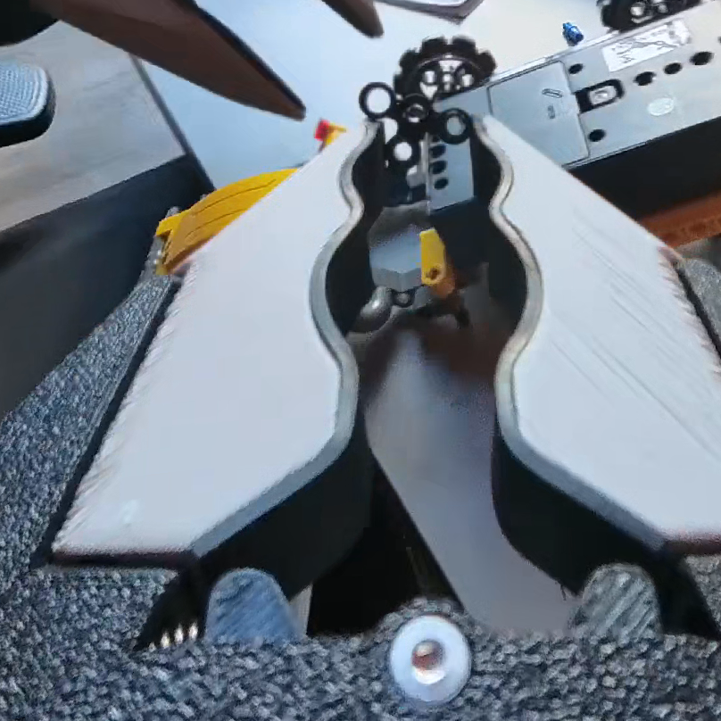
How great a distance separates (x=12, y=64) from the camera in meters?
0.419

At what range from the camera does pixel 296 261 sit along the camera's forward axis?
98mm

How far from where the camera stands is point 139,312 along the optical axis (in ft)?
0.303

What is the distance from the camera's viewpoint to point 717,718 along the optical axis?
5.3 cm

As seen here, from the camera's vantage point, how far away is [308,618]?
0.201 m

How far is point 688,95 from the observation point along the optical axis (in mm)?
172
